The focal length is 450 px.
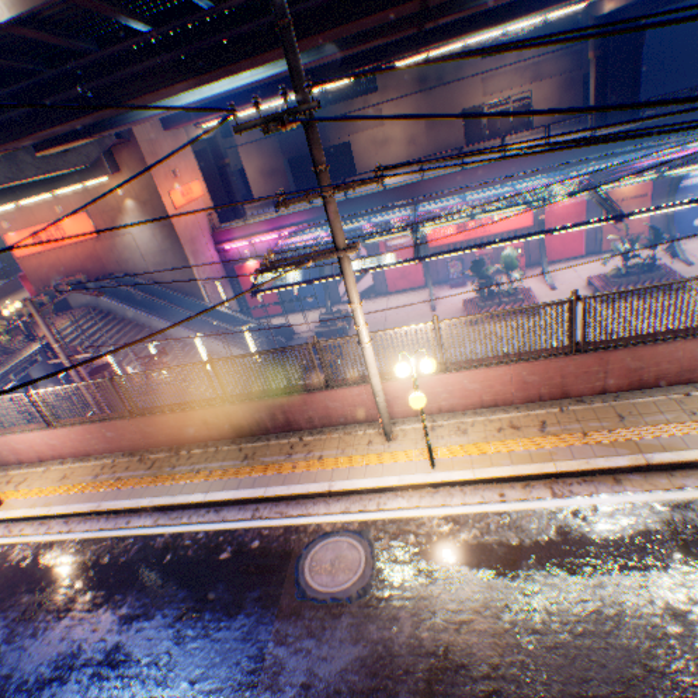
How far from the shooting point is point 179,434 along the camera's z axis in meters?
11.0

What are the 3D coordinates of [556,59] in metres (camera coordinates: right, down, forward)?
(18.81, -26.11, 43.13)

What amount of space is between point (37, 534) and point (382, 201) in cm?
2641

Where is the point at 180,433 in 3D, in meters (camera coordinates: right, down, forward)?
(-4.22, 2.13, 11.01)

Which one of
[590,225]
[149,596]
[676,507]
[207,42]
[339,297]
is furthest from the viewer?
[339,297]

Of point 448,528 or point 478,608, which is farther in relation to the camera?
point 448,528

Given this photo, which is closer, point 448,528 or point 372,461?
point 448,528

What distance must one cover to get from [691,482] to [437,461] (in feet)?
13.1

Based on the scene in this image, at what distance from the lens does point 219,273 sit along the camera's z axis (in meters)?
33.0

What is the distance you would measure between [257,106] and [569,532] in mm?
7296

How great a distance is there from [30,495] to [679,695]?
1318 cm

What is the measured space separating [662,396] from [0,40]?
16.6m

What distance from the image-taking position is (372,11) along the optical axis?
37.5 ft

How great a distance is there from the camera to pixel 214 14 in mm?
11509

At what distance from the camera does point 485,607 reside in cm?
614

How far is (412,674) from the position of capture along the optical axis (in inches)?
220

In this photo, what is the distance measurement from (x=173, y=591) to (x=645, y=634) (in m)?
7.11

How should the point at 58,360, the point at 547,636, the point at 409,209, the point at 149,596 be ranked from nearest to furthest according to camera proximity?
the point at 547,636
the point at 149,596
the point at 58,360
the point at 409,209

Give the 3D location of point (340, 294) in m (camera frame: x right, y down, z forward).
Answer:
(-0.67, -3.95, 33.56)

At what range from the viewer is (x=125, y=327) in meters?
26.1

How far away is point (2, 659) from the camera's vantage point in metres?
7.15

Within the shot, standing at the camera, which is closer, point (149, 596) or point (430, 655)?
point (430, 655)

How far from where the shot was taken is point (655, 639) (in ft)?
17.5
